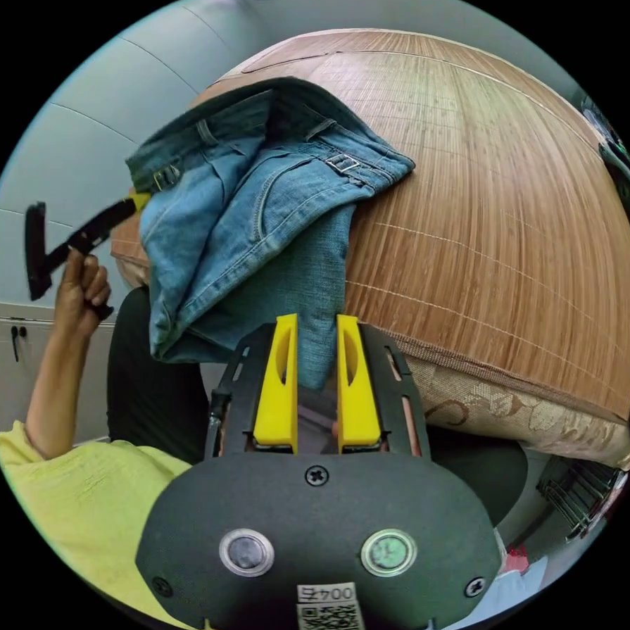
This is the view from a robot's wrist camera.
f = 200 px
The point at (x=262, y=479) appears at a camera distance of four centimetres.
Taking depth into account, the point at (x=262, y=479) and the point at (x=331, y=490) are two centimetres apart.
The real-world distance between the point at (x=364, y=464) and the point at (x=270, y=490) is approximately three centimetres.
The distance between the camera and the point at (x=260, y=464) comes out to four centimetres.
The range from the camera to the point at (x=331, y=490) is four centimetres.
